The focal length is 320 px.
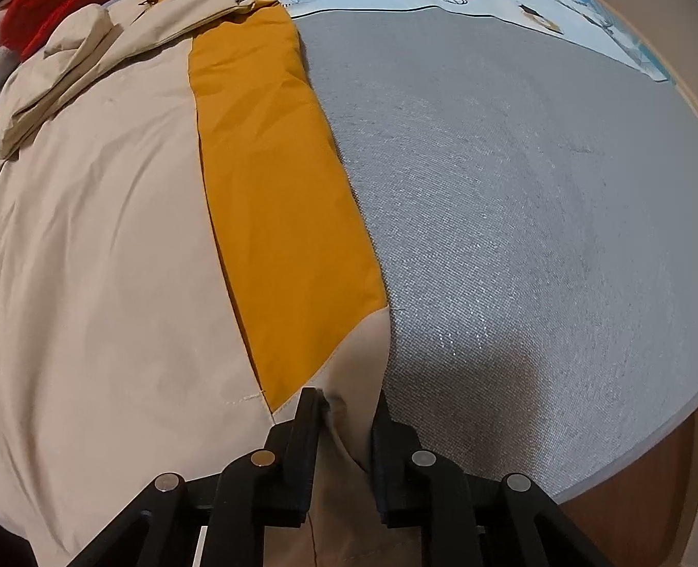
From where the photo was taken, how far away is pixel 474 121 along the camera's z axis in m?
0.17

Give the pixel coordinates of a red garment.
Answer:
[55, 13]

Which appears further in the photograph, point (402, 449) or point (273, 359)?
point (273, 359)

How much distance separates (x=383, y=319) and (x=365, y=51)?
0.658 feet

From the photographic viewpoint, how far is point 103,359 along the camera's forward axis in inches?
4.76

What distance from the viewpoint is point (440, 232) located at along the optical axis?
14.7 centimetres

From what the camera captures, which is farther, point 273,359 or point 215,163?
point 215,163

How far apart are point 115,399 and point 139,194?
0.366 ft

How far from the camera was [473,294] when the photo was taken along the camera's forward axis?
0.453 ft

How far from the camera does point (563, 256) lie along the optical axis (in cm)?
14.5

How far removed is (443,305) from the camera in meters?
0.14

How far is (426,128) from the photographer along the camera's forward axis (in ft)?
0.55

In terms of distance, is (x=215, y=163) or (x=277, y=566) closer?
(x=277, y=566)

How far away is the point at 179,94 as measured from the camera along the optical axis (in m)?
0.17

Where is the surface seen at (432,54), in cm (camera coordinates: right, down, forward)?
(6.5, -17.9, 19.3)

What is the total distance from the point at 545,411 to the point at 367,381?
91 millimetres

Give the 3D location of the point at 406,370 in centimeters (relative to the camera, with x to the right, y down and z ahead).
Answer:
(2.4, 3.6, 12.9)

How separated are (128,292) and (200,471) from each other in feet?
0.31
